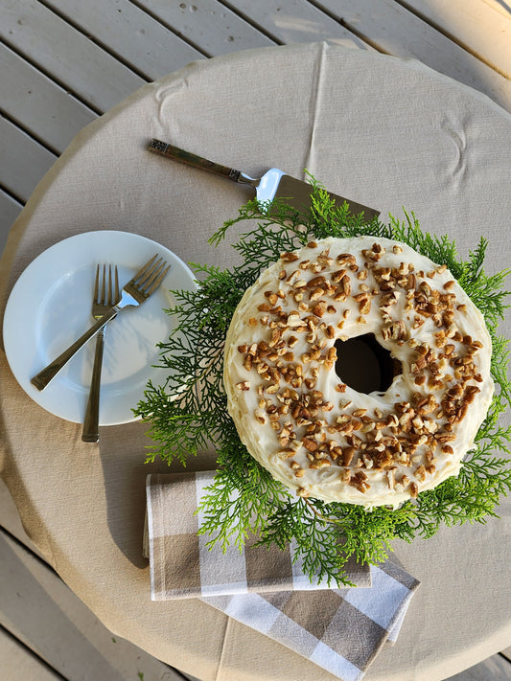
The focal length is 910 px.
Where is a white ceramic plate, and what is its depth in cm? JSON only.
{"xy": [69, 315], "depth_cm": 95.5}
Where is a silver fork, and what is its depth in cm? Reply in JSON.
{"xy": [99, 311], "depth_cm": 95.1}
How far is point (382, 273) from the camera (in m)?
0.795
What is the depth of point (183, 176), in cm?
100.7
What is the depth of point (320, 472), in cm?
78.5
